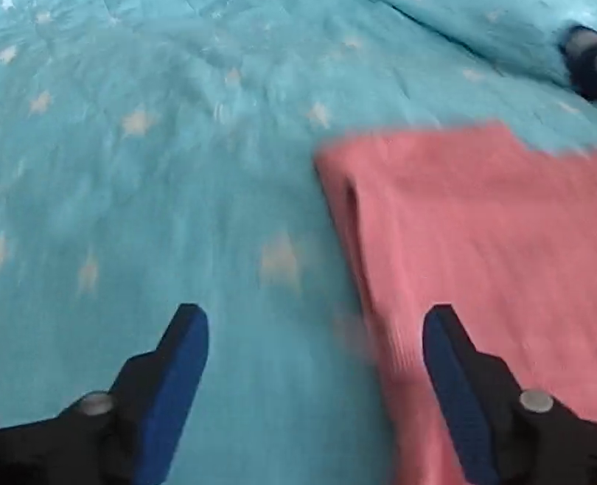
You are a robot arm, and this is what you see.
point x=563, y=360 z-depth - 17.5 cm
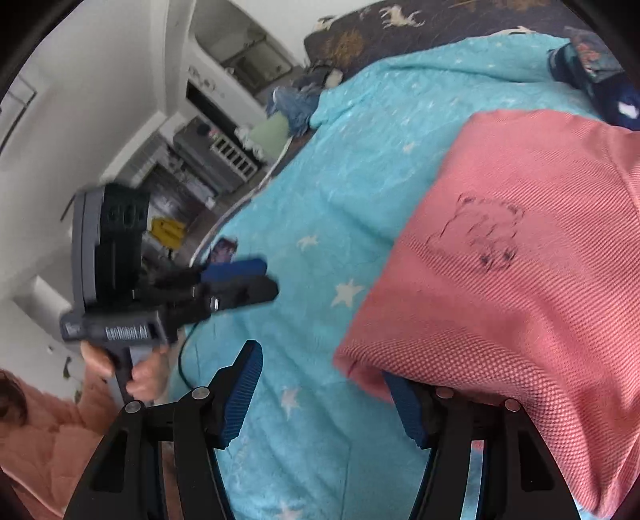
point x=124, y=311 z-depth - 9.5 cm
